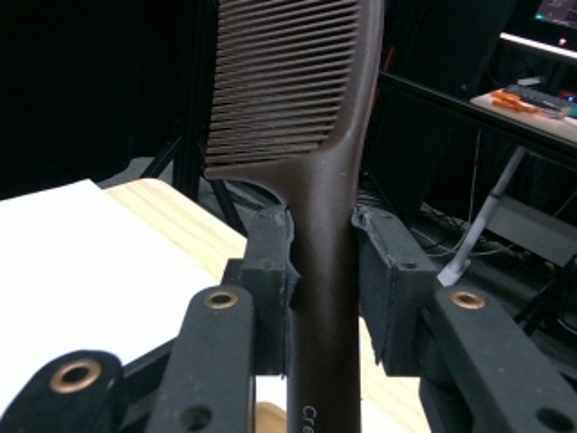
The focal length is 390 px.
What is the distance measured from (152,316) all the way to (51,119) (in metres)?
0.91

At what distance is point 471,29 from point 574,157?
2.402 feet

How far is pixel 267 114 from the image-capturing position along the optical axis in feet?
0.35

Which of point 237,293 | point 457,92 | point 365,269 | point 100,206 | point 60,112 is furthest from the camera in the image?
point 457,92

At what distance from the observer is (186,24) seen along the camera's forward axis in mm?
1198

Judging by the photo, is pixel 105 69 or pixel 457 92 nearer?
pixel 105 69

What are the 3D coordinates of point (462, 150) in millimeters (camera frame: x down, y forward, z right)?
(-275, 1633, 729)

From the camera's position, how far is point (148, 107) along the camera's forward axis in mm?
1355

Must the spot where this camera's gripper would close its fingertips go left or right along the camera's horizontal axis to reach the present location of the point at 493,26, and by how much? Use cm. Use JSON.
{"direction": "right", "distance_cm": 61.6}

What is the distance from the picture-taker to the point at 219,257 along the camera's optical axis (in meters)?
0.43

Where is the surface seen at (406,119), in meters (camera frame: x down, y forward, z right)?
(-0.406, 1.647, 0.498)

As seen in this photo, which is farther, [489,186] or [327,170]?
[489,186]

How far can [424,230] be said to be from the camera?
1.84m

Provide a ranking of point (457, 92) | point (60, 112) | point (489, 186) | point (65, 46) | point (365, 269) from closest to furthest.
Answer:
point (365, 269) < point (65, 46) < point (60, 112) < point (457, 92) < point (489, 186)

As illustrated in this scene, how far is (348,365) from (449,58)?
1528 millimetres

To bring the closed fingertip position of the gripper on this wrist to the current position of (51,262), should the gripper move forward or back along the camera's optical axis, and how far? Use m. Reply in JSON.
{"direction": "forward", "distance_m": 0.243}

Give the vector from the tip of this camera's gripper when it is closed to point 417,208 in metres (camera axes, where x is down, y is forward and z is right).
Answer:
(-0.040, 1.419, 0.496)

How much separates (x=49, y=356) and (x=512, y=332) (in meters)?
0.31

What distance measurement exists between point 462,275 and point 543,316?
703 mm

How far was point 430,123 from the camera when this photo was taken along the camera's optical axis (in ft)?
4.80

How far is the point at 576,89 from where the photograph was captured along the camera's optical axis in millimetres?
1290

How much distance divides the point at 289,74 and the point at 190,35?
125.6cm

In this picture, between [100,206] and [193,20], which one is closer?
[100,206]

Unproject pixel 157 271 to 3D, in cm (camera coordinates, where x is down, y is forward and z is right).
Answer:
(5.3, 37.7, -12.6)

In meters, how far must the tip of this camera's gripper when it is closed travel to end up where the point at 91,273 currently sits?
0.31

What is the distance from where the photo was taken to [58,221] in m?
0.41

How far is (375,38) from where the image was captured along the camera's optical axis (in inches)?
3.88
